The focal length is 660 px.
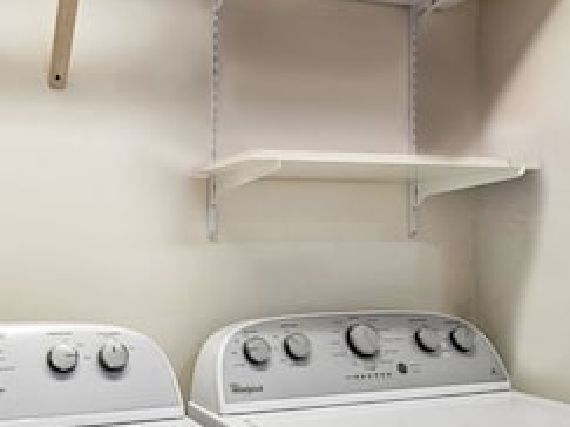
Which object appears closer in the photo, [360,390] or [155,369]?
[155,369]

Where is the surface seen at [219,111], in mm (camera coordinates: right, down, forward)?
(-151, -218, 1443)

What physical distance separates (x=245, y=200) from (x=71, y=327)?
50 centimetres

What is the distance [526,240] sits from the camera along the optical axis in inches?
62.4

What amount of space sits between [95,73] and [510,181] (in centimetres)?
96

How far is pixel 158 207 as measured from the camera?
4.46 ft

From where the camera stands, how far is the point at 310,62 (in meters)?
1.56

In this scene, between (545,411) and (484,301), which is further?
(484,301)

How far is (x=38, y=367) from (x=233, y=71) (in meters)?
0.76

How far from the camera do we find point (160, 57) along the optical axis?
1383 mm

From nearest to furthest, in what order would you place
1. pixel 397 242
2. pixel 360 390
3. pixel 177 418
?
pixel 177 418 < pixel 360 390 < pixel 397 242

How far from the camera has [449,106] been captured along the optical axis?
1725 mm

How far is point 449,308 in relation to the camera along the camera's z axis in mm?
1696

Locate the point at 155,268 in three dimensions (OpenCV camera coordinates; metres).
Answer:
(-0.27, 0.12, 1.35)

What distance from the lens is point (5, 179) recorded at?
3.95ft

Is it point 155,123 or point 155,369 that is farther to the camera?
point 155,123

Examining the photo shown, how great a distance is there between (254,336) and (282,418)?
0.17 meters

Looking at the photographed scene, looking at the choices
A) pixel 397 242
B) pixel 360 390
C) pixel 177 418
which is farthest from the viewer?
pixel 397 242

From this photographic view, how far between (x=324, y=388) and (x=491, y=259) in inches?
23.1

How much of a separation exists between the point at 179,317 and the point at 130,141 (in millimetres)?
380

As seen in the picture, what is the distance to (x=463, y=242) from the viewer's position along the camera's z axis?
67.9 inches

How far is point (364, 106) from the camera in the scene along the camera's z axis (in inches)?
63.8

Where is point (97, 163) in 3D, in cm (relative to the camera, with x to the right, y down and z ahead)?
(-38, -10, 130)
